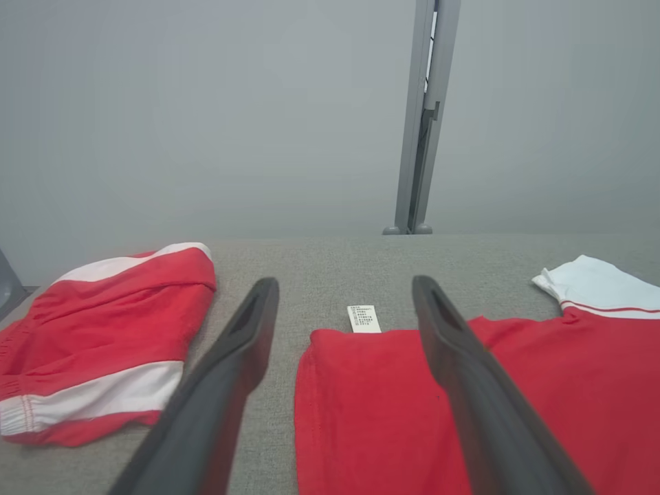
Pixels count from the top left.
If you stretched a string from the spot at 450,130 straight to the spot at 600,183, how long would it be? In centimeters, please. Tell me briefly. ~36.7 cm
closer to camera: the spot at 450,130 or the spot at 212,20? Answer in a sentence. The spot at 212,20 is closer.
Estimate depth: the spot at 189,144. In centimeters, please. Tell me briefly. Estimated at 67.2 cm.
